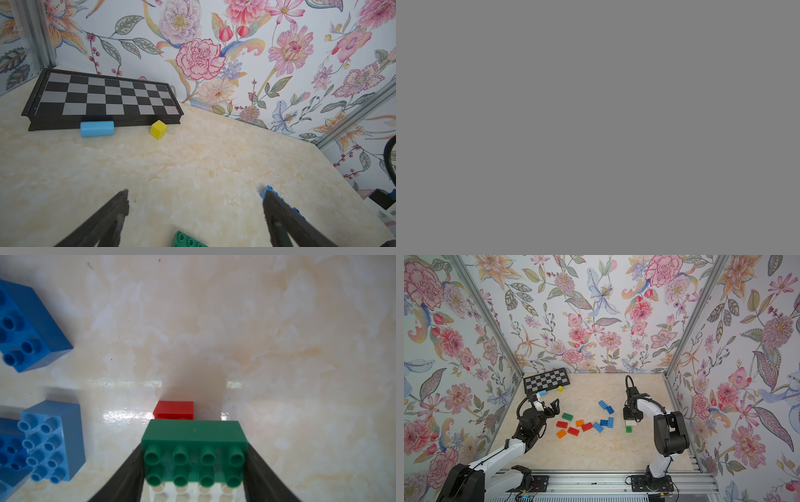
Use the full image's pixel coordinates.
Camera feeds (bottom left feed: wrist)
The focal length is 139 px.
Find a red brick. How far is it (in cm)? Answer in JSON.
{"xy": [173, 410], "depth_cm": 11.0}
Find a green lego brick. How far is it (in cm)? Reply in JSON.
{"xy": [194, 448], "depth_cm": 7.9}
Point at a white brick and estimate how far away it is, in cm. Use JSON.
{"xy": [192, 492], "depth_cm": 8.9}
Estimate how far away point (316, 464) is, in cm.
14.3
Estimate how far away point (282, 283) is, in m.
0.10
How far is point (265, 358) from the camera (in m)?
0.12
